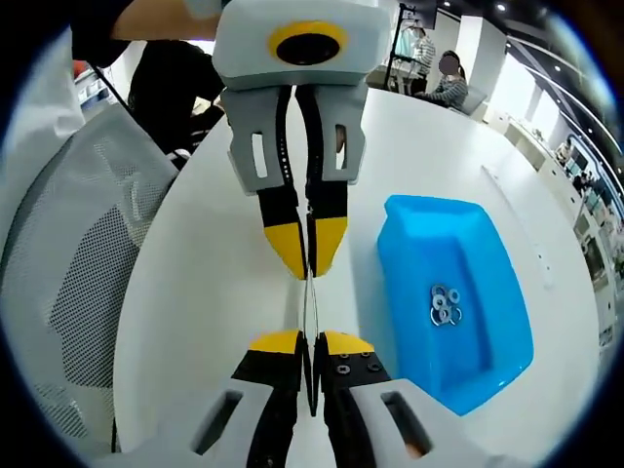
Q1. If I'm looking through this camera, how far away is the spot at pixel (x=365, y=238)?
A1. Approximately 19.4cm.

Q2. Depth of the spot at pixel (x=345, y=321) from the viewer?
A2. Around 14.7cm.

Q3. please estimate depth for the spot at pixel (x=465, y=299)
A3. The depth is 15.5cm.

